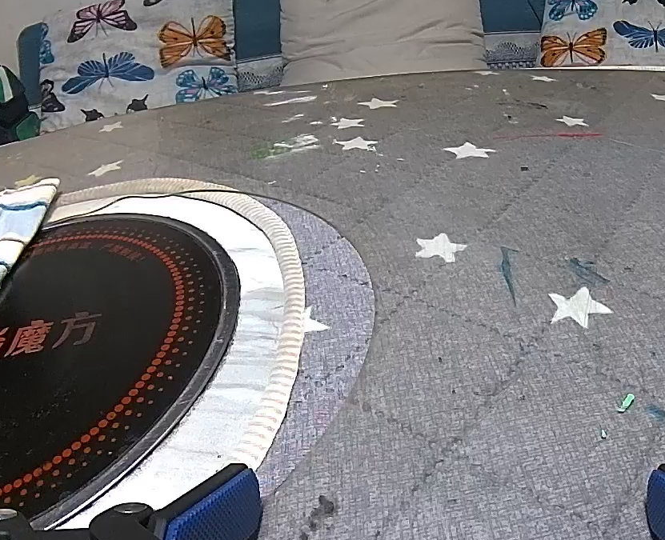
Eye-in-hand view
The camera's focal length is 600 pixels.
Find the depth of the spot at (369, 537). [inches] approximately 5.5 inches
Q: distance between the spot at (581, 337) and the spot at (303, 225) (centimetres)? approximately 14.6 centimetres
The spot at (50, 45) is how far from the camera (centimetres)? approximately 154.1 centimetres
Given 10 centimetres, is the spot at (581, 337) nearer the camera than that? no
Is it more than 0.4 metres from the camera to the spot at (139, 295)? no
